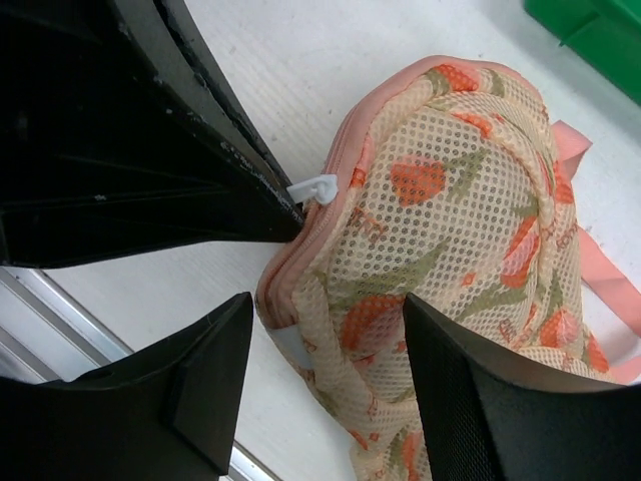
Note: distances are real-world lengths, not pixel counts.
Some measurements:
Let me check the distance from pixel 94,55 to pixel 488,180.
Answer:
13.1 centimetres
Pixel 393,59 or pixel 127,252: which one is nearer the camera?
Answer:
pixel 127,252
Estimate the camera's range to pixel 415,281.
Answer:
14.5 centimetres
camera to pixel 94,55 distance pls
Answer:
6.2 centimetres
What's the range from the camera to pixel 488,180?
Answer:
14.9 centimetres
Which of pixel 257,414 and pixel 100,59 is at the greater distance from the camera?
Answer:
pixel 257,414
